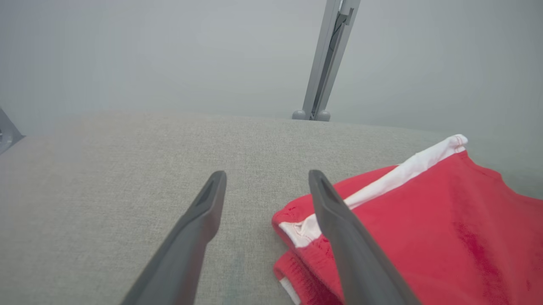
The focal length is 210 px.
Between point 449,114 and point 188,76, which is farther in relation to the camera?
point 449,114

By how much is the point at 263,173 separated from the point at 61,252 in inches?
6.93

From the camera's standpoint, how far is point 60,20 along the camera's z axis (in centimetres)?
44.6

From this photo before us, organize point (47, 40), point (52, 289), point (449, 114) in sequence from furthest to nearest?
point (449, 114), point (47, 40), point (52, 289)

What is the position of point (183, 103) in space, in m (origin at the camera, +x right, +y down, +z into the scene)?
(-0.253, -0.161, 0.596)

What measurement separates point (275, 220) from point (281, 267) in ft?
0.101

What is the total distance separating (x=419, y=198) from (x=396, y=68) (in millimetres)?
475

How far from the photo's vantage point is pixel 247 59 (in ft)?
1.698

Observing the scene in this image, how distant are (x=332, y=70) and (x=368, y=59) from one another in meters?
0.090

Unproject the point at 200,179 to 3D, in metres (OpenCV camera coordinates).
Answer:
(-0.071, 0.020, 0.209)

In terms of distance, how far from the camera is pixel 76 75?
1.754 feet

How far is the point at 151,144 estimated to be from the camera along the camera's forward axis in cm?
24.8

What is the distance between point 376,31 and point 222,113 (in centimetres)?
44.9

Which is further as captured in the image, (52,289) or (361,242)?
(52,289)

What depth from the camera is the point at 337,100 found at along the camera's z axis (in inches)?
23.78

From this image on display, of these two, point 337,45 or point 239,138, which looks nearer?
point 239,138

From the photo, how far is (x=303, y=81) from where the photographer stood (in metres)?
0.557

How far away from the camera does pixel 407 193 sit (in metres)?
0.202

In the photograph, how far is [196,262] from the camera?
6.7cm

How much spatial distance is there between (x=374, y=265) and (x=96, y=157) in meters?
0.281

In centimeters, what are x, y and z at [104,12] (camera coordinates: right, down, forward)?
(-37.1, -32.8, 44.3)

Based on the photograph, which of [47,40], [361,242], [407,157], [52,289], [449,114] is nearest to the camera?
[361,242]

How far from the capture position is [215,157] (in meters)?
0.238
